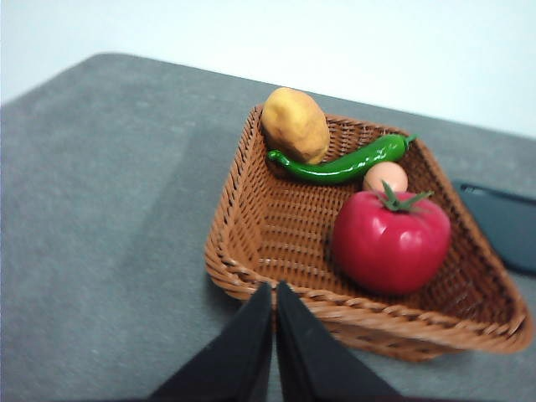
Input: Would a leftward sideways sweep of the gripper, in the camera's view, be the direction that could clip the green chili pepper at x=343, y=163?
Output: No
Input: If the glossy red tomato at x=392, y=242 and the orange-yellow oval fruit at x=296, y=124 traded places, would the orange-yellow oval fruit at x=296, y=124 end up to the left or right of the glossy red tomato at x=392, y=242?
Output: Right
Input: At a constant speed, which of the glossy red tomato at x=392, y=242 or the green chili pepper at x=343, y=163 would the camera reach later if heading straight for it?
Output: The green chili pepper
